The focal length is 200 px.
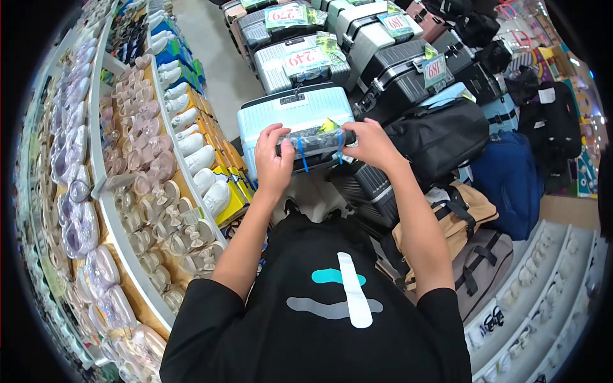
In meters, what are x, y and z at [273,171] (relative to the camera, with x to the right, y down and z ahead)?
(-0.076, -0.041, 0.365)

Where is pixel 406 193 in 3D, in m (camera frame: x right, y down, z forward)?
(0.172, 0.002, 0.338)

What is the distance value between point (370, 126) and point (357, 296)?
317mm

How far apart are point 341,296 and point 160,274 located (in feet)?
2.128

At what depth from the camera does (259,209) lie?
370 millimetres

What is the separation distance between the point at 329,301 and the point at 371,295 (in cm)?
7.2

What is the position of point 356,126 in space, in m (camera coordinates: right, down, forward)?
(0.087, -0.135, 0.377)

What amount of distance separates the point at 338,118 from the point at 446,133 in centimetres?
39.1

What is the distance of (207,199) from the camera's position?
0.689m

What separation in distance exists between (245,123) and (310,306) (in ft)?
2.174

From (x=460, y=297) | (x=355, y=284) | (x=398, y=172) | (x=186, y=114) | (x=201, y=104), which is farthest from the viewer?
(x=201, y=104)

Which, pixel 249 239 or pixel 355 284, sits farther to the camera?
pixel 249 239

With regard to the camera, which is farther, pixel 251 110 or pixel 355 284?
pixel 251 110

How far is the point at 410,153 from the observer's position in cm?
55.6

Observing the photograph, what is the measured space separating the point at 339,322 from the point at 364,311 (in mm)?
44

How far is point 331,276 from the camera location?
329mm

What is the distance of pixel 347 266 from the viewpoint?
1.205 ft

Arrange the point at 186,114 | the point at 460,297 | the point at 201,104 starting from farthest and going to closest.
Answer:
the point at 201,104 → the point at 186,114 → the point at 460,297

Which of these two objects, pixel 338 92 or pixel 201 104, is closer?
pixel 338 92

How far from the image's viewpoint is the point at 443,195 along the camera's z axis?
0.645 m

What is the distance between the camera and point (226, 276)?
32.7cm

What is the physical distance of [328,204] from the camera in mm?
1408

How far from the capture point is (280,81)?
72.9 cm
